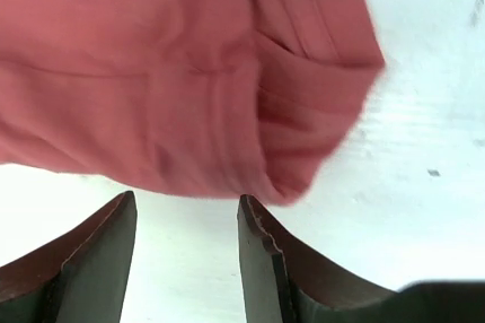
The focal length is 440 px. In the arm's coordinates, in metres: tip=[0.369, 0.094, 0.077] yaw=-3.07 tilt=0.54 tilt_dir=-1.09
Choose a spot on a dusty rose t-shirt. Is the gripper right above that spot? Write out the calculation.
Dusty rose t-shirt: at (162, 35)
Going straight down, the gripper lands at: (210, 161)
Gap right in the image ≈ -0.024 m
Gap up in the image ≈ 0.049 m
Image right, in the arm's axes = (cos(yaw), sin(yaw)) = (cos(-3.07), sin(-3.07)) = (-0.997, -0.072)
Image up, in the arm's axes = (-sin(yaw), cos(yaw)) = (0.072, -0.997)
Move = gap right × image right + gap up × image up = -0.024 × (-0.997, -0.072) + 0.049 × (0.072, -0.997) = (0.027, -0.047) m
Target = tip + move = (0.369, 0.094) + (0.027, -0.047) = (0.396, 0.047) m
Distance to move = √(0.027² + (-0.047)²) = 0.054 m
Lined up (within 0.02 m)? 0.054 ≥ 0.02, so no
